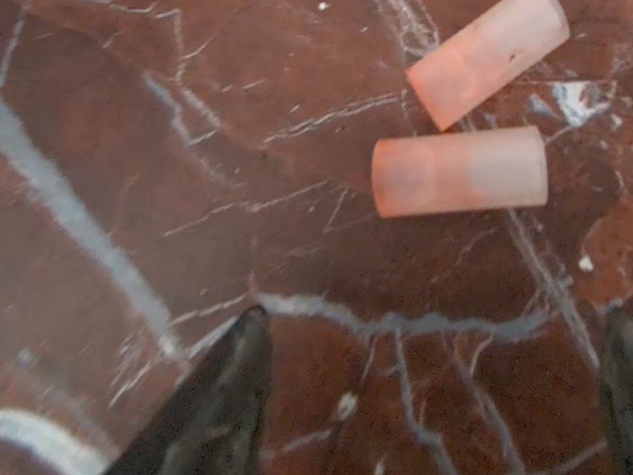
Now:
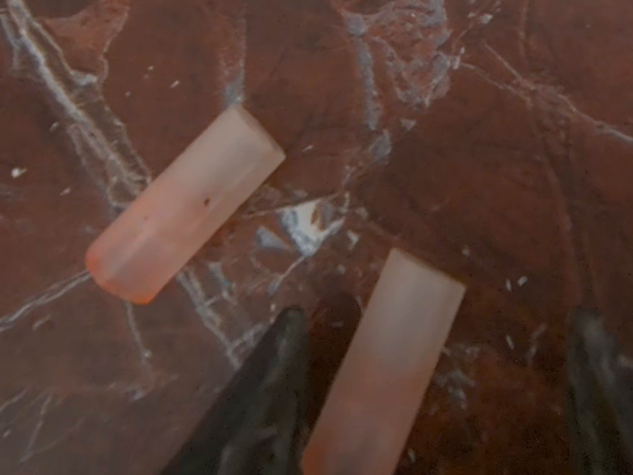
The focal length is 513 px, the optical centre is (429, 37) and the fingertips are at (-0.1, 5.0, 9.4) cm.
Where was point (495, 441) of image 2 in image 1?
out of view
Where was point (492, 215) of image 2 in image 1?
out of view
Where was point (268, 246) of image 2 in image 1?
[538, 111]
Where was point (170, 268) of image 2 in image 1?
[467, 107]
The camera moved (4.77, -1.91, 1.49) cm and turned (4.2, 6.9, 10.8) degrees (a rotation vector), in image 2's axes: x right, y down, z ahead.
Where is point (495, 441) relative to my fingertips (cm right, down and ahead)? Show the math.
Same point in image 1: out of view, so can't triangulate
Depth ≈ 9.4 cm
Right of the camera ≈ 1.2 cm
Down from the camera ≈ 6.9 cm
Offset = (right, down, depth) - fingertips = (1.2, 6.9, 9.4) - (-0.1, 5.0, 9.4) = (1.3, 1.9, 0.0) cm
Would closing now pinch that exact spot? maybe
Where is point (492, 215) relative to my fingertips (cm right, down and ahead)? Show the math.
Same point in image 1: out of view, so can't triangulate
Depth ≈ 10.5 cm
Right of the camera ≈ 1.3 cm
Down from the camera ≈ 3.4 cm
Offset = (right, down, depth) - fingertips = (1.3, 3.4, 10.5) - (-0.1, 5.0, 9.4) = (1.4, -1.6, 1.1) cm
Would closing now pinch that exact spot? no
